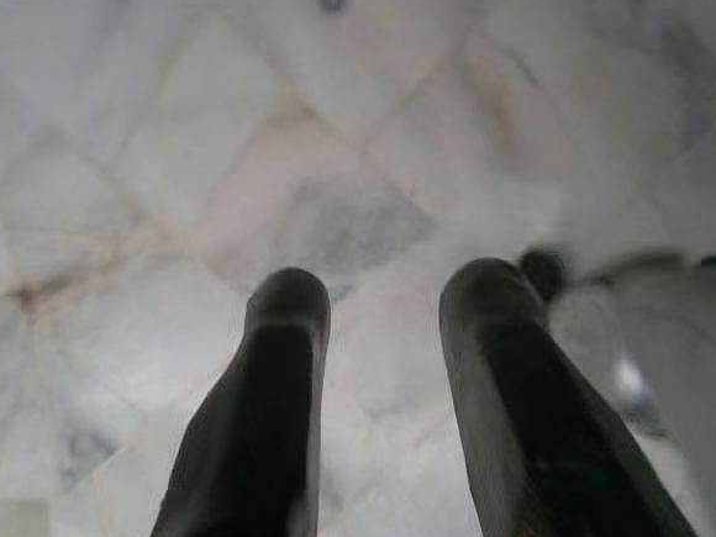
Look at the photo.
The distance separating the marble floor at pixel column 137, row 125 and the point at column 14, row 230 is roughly 22.4 cm.
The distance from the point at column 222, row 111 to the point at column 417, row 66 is 23.4 cm.
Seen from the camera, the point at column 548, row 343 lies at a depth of 7.7 cm.
